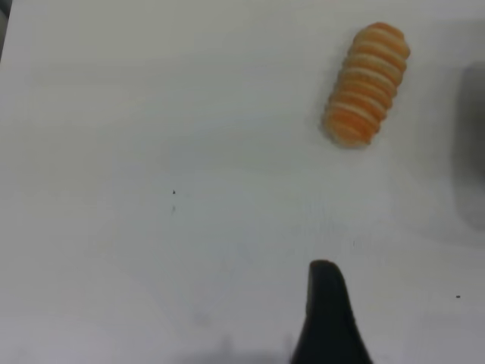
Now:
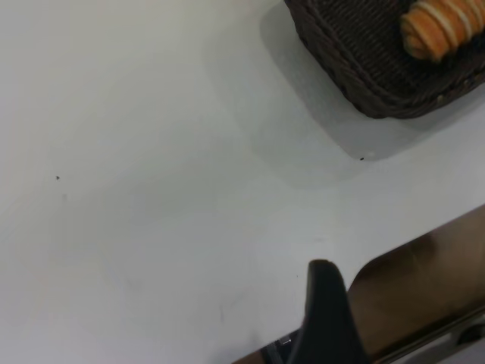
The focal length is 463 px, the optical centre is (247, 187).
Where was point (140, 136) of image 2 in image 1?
[259, 183]
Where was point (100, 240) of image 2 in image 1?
[187, 262]
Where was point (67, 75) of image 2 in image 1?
[218, 103]
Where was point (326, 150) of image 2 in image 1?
[426, 273]
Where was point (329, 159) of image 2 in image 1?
[425, 282]
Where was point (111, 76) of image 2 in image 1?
[254, 120]
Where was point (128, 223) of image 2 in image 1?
[217, 257]
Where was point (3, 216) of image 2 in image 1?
[115, 203]
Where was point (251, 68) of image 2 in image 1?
[383, 165]
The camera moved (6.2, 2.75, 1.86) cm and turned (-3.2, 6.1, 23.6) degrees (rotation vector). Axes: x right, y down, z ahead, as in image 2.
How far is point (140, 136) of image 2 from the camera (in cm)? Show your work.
Match in image 1: (259, 183)
Lens distortion: small
Corrected for the turn = (259, 183) rotated by (3.2, -6.1, -23.6) degrees = (203, 163)
Disparity in x = 203 - 140 = 63 px
Pixels from centre = 203 - 247 = -44 px
Depth = (focal length * move right - pixels from centre * move ahead) / disparity = (463 * 6.2 - (-44) * 1.86) / 63 = (2870.6 - (-81.84)) / 63 = 2952.44 / 63 = 46.9 cm
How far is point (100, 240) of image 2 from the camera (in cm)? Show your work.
Match in image 1: (187, 262)
Lens distortion: small
Corrected for the turn = (187, 262) rotated by (3.2, -6.1, -23.6) degrees = (169, 265)
Disparity in x = 169 - 100 = 69 px
Pixels from centre = 169 - 247 = -78 px
Depth = (focal length * move right - pixels from centre * move ahead) / disparity = (463 * 6.2 - (-78) * 1.86) / 69 = (2870.6 - (-145.08)) / 69 = 3015.68 / 69 = 43.7 cm
